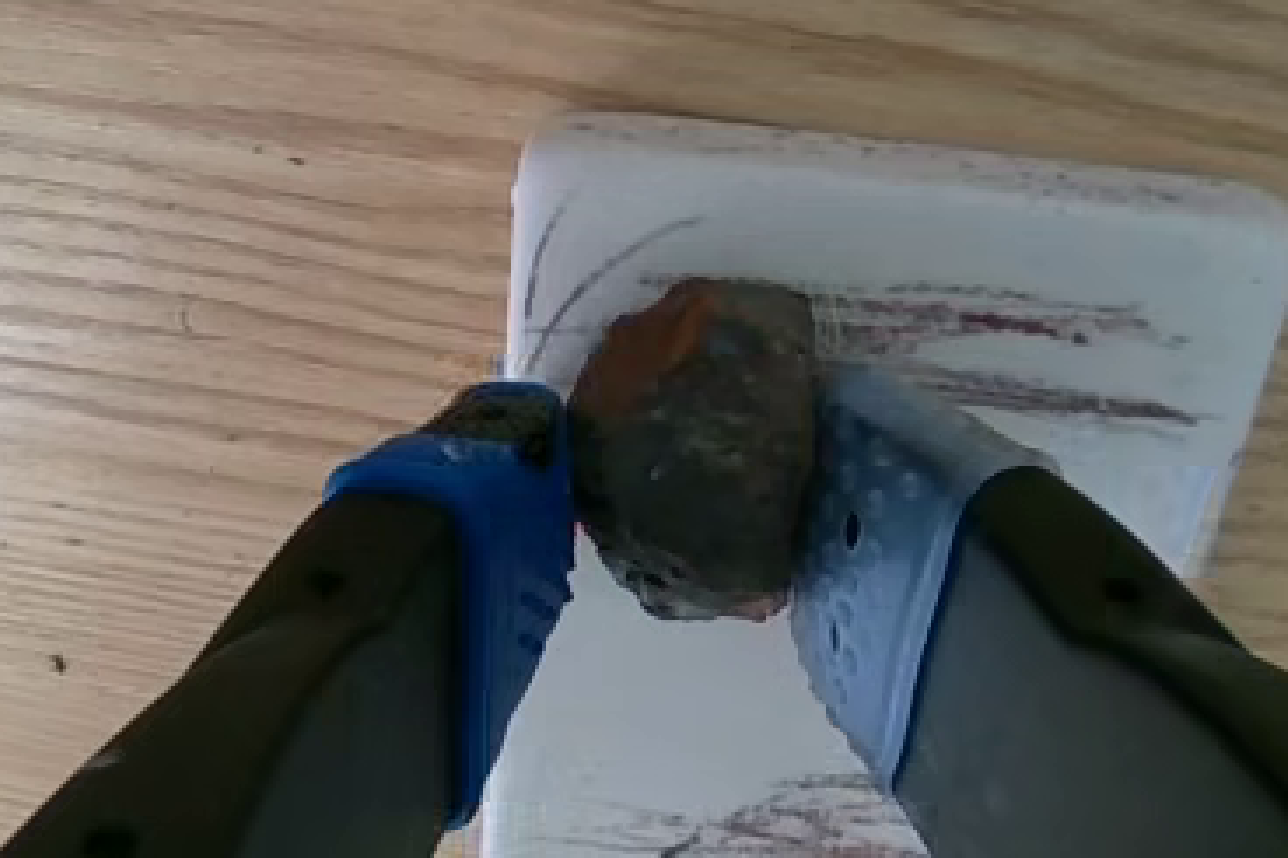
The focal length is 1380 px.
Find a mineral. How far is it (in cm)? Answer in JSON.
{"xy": [694, 443], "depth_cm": 12.8}
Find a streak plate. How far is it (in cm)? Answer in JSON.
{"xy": [1069, 271], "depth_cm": 10.7}
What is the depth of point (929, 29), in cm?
11.3
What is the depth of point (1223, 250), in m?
0.105
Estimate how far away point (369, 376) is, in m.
0.137
